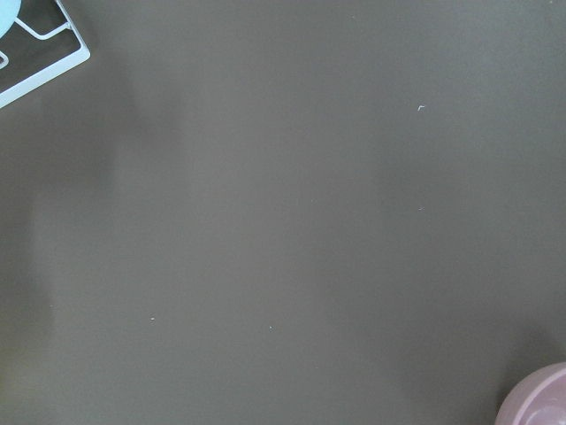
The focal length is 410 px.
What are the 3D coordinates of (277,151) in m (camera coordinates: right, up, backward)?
(-0.005, 0.051, -0.331)

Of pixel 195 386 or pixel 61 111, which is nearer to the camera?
pixel 195 386

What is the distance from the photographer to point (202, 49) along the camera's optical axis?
1.117ft

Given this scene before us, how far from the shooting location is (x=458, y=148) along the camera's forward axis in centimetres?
33.5

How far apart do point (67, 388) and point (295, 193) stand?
0.226 metres

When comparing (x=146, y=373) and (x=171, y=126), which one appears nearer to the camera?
(x=146, y=373)

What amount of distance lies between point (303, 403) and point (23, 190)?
0.272 m

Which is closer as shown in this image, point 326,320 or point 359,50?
point 326,320

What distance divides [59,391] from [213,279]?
14.0cm

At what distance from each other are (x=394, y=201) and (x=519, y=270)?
0.112m

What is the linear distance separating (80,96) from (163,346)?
0.689ft

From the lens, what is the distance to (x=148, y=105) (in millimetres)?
334

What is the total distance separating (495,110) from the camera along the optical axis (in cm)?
34.0

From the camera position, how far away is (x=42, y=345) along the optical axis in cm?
30.9

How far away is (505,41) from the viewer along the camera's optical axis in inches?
13.67

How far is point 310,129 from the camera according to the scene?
33.4 centimetres

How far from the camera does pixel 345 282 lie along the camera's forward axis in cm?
32.0

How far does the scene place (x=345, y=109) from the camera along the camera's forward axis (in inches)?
13.26

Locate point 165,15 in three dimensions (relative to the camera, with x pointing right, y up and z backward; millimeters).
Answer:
(-98, 167, -343)

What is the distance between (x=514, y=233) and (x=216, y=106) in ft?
0.852

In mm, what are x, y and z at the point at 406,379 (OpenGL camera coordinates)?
(93, -125, -312)
